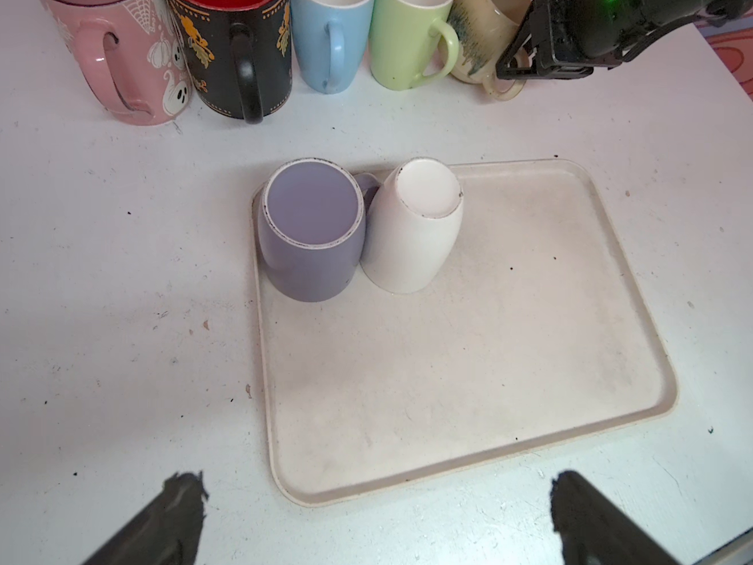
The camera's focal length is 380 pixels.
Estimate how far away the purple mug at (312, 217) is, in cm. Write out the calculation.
True span: about 11.0 cm
Opposite edges: (292, 298), (327, 161)
Apparent span = sqrt((327 - 292)^2 + (298 - 161)^2) = 141 px
Distance from the camera = focal length * true span / apparent span = 380 * 11.0 / 141 = 29.6 cm
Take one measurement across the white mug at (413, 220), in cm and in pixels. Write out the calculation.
True span: about 11.5 cm
Opposite edges: (383, 288), (440, 163)
Apparent span = sqrt((440 - 383)^2 + (288 - 163)^2) = 137 px
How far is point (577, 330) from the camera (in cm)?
38.0
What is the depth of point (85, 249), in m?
0.327
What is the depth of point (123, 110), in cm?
30.7
